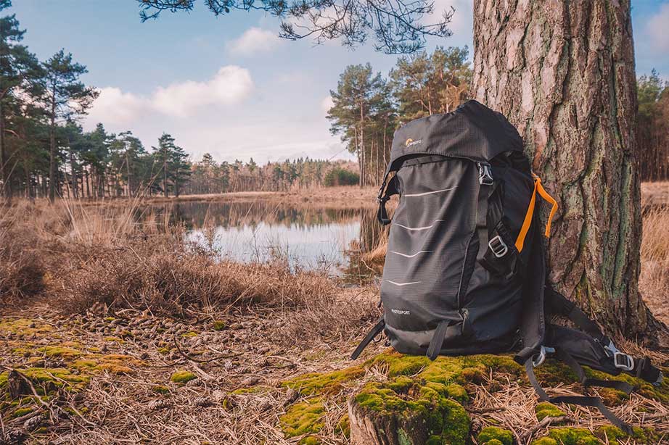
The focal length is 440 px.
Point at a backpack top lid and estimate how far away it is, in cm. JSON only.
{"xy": [458, 135], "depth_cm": 96.5}
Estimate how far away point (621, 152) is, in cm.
104.9
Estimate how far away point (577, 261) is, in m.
1.05
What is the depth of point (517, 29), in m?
1.10
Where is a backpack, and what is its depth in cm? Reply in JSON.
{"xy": [479, 256], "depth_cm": 92.4}
